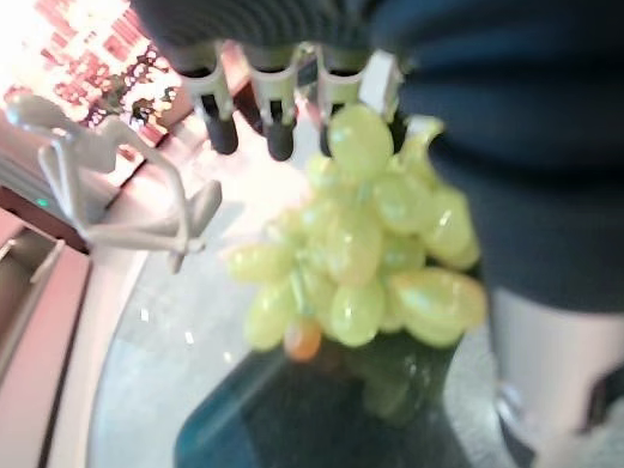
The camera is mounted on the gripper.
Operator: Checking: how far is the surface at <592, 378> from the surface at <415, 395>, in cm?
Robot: 9 centimetres
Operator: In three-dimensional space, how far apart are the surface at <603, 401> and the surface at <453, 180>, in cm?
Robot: 6 centimetres
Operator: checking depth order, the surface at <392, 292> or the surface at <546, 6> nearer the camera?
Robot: The surface at <546, 6>
